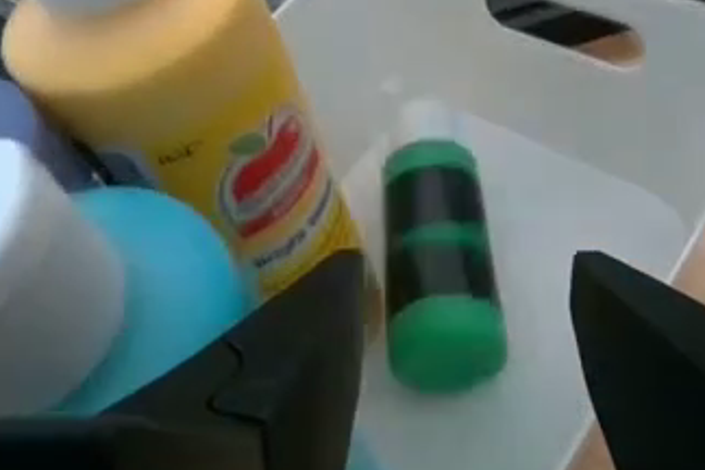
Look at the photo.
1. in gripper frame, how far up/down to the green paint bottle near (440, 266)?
45 mm down.
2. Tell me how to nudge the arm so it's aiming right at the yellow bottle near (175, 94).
52 mm left; 24 mm up.
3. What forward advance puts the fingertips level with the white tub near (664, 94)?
~120 mm.
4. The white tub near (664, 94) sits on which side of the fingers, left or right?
Right.
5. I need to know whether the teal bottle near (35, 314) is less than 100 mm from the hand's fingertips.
Yes.
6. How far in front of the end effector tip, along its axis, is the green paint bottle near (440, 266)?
~90 mm.
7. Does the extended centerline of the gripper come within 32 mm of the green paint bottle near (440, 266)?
No.
